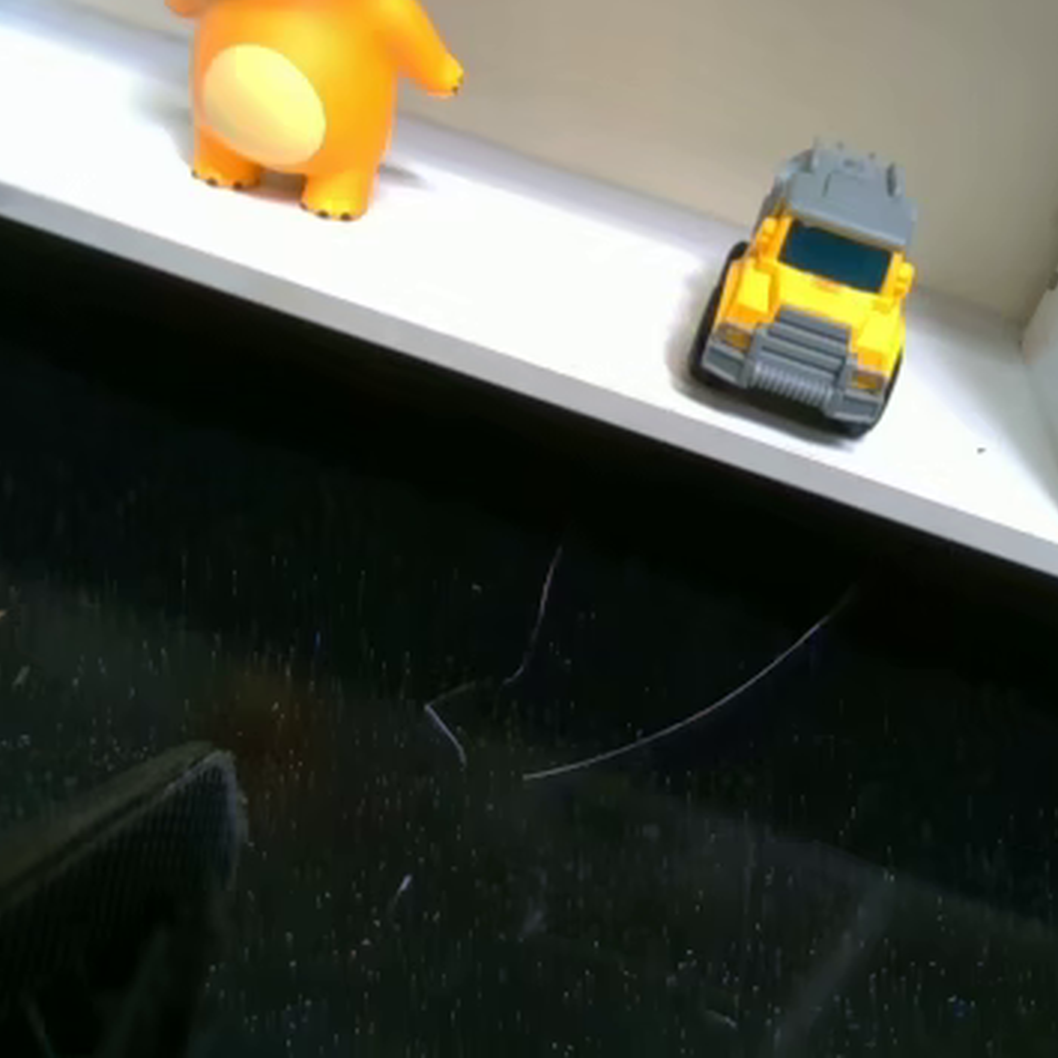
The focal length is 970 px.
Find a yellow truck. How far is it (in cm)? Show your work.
Pixel: (802, 324)
Edges: (734, 251), (901, 308)
Size in the image = √((901 − 734)² + (308 − 251)²) = 176 px
Actual size ≈ 5.5 cm
Distance from the camera = focal length × actual size / size in the image = 970 × 5.5 / 176 = 30.3 cm
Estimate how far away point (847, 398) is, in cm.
29.0
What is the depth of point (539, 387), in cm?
30.8
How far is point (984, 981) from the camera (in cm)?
27.2
